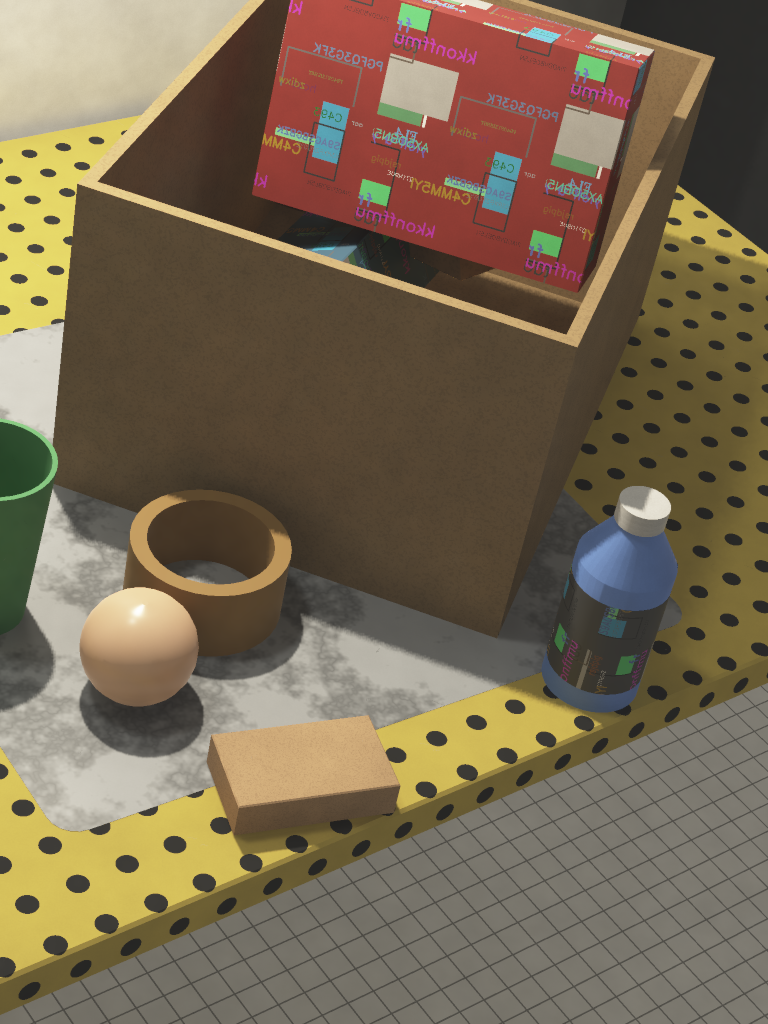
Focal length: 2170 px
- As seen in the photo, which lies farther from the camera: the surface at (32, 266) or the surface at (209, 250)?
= surface at (32, 266)
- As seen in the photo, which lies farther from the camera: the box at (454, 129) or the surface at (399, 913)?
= surface at (399, 913)
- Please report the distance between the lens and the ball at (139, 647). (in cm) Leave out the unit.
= 119
